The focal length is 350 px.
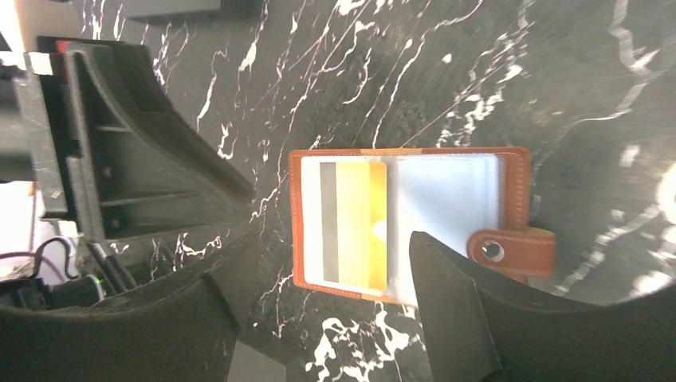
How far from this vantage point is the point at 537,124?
6.95 inches

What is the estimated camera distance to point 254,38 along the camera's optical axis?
0.283 metres

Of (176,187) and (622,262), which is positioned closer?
(622,262)

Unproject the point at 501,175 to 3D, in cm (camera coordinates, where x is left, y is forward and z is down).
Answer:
(-8.3, 17.4, -1.0)

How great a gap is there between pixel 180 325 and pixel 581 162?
7.29 inches

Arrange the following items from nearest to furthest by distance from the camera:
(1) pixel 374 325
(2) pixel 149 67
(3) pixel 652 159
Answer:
(3) pixel 652 159 < (2) pixel 149 67 < (1) pixel 374 325

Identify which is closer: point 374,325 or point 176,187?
point 176,187

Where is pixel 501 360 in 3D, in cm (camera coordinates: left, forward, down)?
(-3.2, 6.6, 3.2)

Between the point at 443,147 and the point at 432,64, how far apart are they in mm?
50

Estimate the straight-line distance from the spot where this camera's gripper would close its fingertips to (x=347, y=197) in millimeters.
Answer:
85

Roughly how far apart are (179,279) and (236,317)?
0.029 meters

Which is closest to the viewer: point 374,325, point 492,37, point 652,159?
point 652,159

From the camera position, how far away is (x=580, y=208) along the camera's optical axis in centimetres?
17.0

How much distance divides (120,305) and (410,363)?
0.690 ft

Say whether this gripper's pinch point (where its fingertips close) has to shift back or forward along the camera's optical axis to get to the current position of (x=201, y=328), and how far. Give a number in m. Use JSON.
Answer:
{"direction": "back", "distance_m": 0.065}

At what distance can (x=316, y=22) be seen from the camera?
247 mm

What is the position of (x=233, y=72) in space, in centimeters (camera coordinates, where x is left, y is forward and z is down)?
(9.2, 30.2, -10.8)

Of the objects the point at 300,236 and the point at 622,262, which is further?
the point at 300,236

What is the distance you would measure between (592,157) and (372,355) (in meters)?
0.189

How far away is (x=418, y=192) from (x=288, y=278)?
145 mm

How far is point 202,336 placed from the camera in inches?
3.38

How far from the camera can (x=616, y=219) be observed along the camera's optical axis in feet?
0.534

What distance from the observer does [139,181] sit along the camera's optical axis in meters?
0.189

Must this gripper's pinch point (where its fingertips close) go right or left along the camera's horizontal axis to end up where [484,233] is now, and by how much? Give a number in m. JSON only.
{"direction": "right", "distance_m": 0.080}

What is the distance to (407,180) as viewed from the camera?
20.6 centimetres

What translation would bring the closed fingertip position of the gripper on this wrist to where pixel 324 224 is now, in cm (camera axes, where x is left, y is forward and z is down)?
(0.2, 9.6, 0.3)

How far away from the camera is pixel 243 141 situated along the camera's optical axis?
0.999 feet
